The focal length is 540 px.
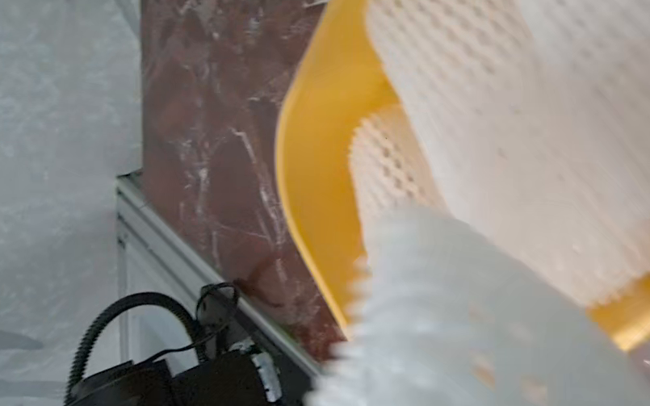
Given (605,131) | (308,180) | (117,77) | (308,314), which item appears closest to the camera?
(605,131)

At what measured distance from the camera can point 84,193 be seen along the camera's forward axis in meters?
0.648

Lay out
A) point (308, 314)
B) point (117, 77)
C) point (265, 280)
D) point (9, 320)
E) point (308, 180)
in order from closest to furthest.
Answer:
point (308, 180)
point (308, 314)
point (265, 280)
point (117, 77)
point (9, 320)

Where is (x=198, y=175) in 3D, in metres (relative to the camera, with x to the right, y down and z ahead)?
(-0.108, -0.025, 0.501)

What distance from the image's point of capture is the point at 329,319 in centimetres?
38.3

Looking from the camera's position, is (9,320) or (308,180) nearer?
(308,180)

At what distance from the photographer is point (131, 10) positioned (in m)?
0.597

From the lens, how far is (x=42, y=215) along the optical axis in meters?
0.630

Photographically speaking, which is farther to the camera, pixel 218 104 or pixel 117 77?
pixel 117 77

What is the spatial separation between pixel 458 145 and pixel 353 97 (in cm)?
8.2

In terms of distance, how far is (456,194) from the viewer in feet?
0.618

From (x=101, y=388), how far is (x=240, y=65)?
22.0 centimetres

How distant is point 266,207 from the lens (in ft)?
1.383

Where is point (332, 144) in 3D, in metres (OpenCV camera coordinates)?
(0.005, -0.027, 0.267)

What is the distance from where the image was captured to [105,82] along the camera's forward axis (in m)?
0.612

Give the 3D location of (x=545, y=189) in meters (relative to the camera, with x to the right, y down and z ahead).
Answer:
(0.071, -0.004, 0.165)

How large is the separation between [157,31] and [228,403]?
311 millimetres

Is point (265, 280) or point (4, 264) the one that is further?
point (4, 264)

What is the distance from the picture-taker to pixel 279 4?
363 millimetres

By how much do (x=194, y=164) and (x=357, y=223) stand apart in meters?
0.272

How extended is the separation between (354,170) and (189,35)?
0.269 meters

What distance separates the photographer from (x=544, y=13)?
0.153 metres

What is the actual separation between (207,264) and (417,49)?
36.3 cm
